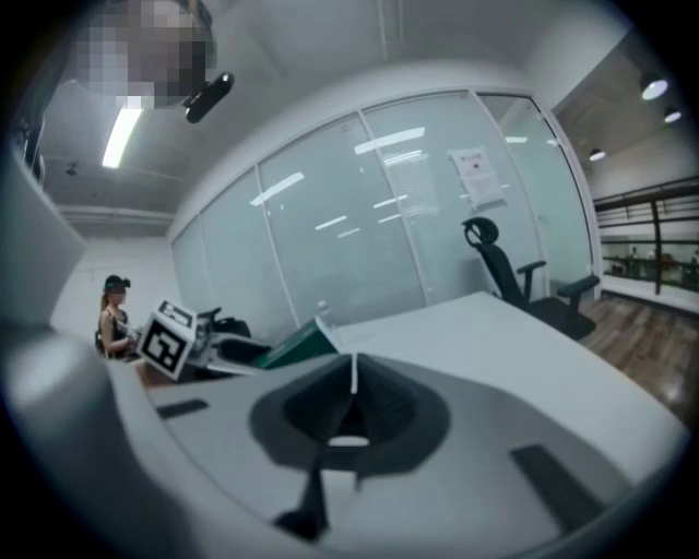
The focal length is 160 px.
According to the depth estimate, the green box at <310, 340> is 23cm from the camera.
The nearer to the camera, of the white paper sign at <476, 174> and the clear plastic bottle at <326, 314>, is the clear plastic bottle.
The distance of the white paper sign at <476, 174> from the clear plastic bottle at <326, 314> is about 140cm.
